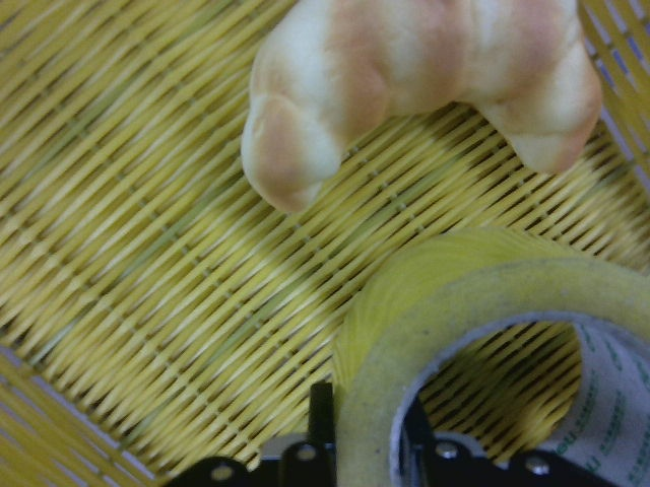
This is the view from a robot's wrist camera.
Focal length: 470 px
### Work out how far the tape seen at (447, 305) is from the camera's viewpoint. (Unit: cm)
11.7 centimetres

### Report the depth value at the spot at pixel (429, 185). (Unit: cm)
17.0 centimetres

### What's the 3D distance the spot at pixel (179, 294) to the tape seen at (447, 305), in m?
0.095 metres

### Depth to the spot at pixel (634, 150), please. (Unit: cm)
17.3 centimetres

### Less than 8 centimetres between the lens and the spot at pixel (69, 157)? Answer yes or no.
no

